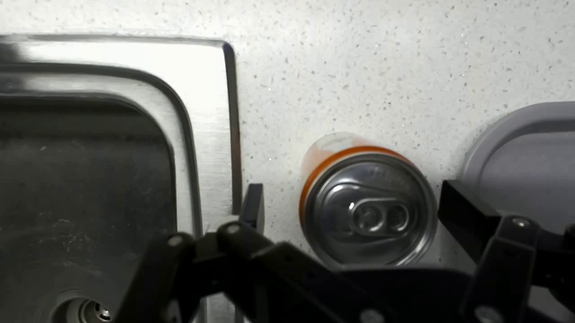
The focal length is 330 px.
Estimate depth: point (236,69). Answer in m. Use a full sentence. The camera sees point (236,69) at a depth of 0.229 m.
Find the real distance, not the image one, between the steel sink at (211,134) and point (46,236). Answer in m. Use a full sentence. As the crow flies, the steel sink at (211,134) to point (46,236) is 0.306 m.
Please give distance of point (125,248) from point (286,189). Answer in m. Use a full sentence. Going straight from point (125,248) to point (286,189) covers 0.259 m.
